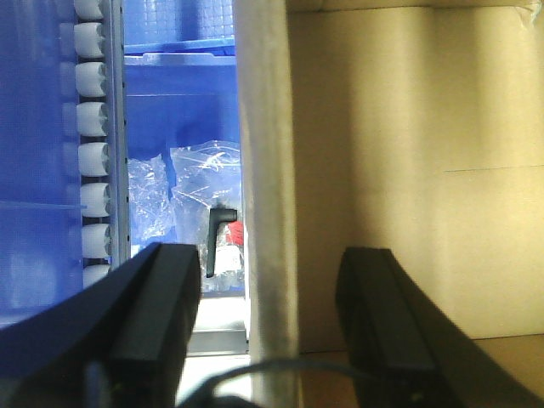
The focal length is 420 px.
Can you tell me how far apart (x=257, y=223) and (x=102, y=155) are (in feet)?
1.088

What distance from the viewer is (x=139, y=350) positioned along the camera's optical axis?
0.077 metres

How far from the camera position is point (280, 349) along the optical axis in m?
0.084

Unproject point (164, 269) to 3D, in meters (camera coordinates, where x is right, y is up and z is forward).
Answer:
(-0.024, -0.020, 0.103)

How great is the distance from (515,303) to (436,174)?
4.57 inches

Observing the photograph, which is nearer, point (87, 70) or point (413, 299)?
point (413, 299)

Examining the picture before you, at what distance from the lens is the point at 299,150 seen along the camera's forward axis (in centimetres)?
32.0

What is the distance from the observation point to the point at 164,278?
0.328 ft

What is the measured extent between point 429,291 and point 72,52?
0.364 metres

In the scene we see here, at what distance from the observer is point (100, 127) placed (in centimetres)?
38.1

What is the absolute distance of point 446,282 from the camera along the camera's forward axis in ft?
1.056

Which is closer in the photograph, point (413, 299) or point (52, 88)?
point (413, 299)

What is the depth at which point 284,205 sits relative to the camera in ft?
0.264

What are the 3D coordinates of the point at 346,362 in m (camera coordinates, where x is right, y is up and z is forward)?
(0.060, -0.125, 0.300)

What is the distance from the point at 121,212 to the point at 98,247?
0.040 meters

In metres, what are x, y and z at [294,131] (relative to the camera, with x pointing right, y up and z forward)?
(0.025, 0.042, 0.322)

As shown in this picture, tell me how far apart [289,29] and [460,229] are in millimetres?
201

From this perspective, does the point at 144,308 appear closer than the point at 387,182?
Yes

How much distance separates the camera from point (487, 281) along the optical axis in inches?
12.71

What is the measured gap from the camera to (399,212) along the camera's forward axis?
320 mm
